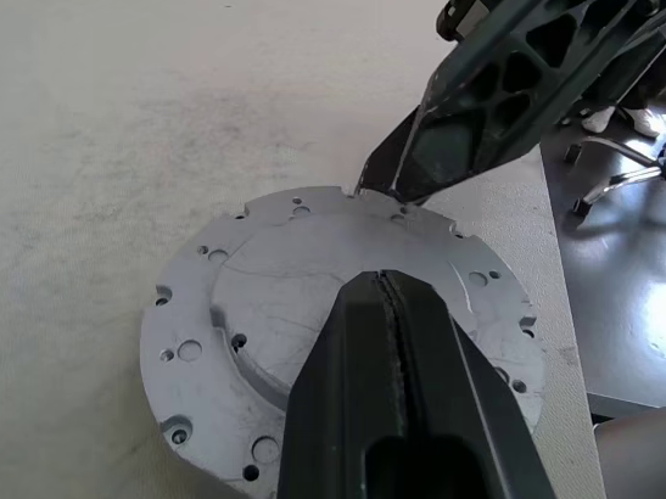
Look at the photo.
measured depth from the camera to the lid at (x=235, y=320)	4.0 in
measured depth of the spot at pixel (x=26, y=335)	5.8 in
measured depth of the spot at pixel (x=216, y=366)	3.8 in
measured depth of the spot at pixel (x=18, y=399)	5.2 in
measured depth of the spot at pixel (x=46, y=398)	5.3 in
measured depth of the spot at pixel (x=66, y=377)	5.5 in
